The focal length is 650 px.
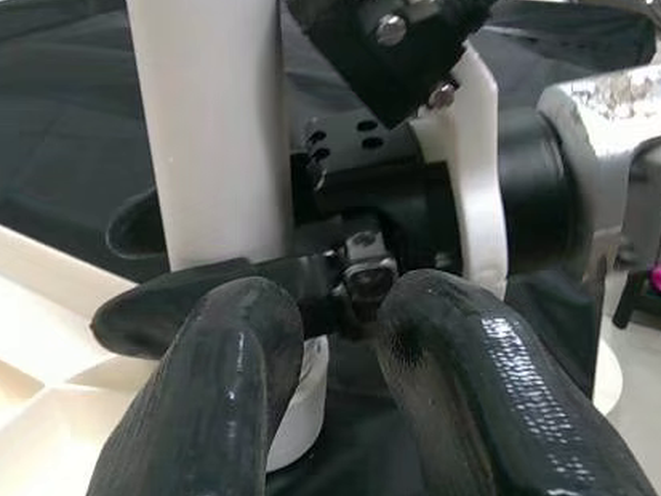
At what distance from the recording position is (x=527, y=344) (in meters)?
0.07

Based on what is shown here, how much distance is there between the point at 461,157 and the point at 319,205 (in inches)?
1.58

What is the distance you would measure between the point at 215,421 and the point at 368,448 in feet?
0.60

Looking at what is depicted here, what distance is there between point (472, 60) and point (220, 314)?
98 millimetres

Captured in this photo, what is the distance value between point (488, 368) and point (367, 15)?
97mm

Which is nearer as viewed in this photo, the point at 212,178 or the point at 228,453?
the point at 228,453

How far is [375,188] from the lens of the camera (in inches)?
6.84

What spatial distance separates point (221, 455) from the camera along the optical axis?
0.06 metres

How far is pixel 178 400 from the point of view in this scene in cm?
6.4

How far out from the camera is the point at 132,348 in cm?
17.2

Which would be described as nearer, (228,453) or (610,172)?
(228,453)

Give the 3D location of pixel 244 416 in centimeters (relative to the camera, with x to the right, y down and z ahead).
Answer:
(-0.9, 1.7, 6.4)

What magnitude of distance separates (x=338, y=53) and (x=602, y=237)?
87 millimetres

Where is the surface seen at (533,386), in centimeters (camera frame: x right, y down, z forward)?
(2.0, 1.4, 6.5)

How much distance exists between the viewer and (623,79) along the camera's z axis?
18.2 centimetres

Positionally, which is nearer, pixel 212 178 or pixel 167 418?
pixel 167 418

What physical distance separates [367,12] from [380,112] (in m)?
0.02

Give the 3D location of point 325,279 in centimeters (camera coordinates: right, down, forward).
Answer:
(-0.1, 0.8, 16.5)

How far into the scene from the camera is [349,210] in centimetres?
17.6

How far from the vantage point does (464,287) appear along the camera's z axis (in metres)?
0.08

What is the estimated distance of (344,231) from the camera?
6.81 inches
